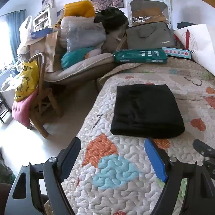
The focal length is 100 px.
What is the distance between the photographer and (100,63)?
1.849ft

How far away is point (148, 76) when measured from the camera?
0.489 meters

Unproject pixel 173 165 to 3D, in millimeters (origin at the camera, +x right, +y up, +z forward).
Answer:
(50, -44, 57)

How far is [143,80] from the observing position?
1.493 ft

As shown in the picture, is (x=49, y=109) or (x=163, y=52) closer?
(x=163, y=52)

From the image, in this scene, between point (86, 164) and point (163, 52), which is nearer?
point (86, 164)

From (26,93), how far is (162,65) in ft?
3.196

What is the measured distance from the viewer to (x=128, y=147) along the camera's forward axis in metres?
0.225

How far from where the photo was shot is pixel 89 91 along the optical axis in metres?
1.194

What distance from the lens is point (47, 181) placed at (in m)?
0.046

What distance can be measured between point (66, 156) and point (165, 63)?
64.2cm

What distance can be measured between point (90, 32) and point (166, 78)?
66.5 cm

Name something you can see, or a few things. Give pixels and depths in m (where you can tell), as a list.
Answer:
- pink cushion [22,110]
- pants [147,111]: 0.244 m
- green package [140,56]: 0.524 m
- quilt [117,165]: 0.196 m
- grey laptop bag [150,35]: 0.610 m
- white pillow [208,48]

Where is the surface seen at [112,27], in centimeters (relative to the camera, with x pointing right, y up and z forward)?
(4.6, 86.7, 85.7)

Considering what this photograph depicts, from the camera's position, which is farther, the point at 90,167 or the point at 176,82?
the point at 176,82

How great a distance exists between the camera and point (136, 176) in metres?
0.167

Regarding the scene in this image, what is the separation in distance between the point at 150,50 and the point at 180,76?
0.254m

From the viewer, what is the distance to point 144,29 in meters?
0.618
